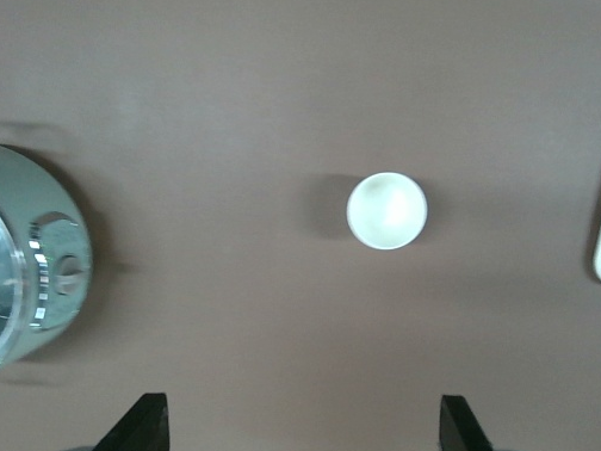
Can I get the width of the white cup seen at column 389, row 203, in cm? To fit around the white cup seen at column 389, row 203, the fingers should spread 7.9 centimeters.
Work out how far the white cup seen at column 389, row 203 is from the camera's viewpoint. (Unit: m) Measured from the camera, the white cup seen at column 389, row 203 is 0.463 meters away.
